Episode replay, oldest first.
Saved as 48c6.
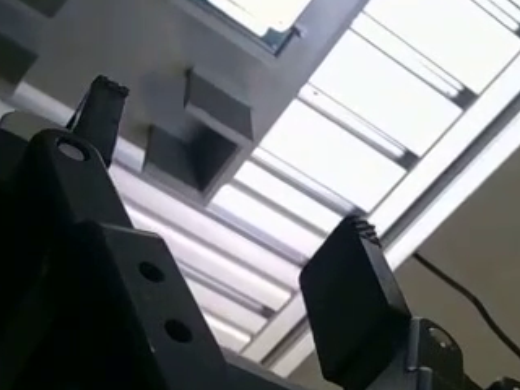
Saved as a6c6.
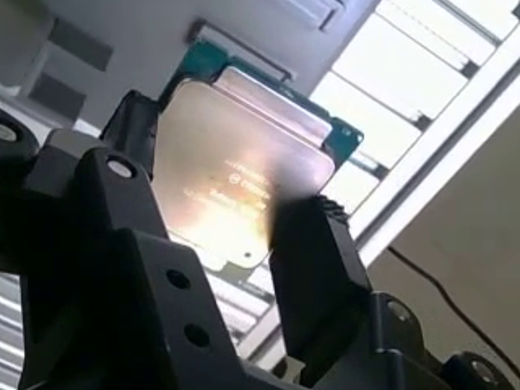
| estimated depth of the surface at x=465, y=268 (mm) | 1486 |
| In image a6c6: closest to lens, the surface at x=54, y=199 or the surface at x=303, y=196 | surface at x=54, y=199 |
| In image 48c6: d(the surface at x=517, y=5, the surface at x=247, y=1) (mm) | 123 |
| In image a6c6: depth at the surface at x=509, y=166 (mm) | 1356 |
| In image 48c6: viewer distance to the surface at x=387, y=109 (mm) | 312 |
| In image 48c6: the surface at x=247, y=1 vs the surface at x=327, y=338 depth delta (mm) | 120 |
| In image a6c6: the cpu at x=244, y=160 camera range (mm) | 145 |
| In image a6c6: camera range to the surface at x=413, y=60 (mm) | 373 |
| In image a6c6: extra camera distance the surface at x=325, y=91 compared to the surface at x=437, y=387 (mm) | 281 |
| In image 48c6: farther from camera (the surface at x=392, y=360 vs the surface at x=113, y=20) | surface at x=113, y=20 |
